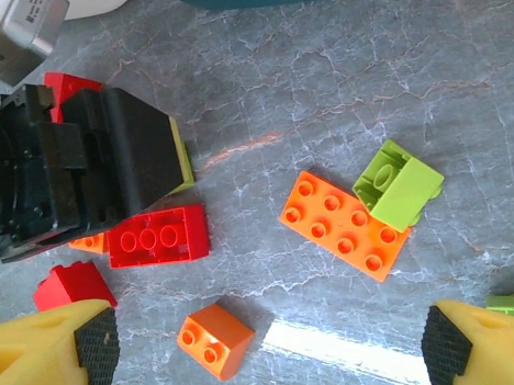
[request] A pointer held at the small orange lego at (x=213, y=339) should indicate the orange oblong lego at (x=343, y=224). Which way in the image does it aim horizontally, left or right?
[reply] Right.
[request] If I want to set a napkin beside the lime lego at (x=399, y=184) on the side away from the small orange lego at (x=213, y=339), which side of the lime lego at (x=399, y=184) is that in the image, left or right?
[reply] Right.
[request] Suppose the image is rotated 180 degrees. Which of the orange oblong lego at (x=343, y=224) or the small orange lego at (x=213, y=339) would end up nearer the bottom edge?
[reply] The orange oblong lego.
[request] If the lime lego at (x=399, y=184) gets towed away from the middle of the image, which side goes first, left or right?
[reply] Right.
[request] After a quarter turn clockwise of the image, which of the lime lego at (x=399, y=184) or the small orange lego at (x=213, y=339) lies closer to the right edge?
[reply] The lime lego.
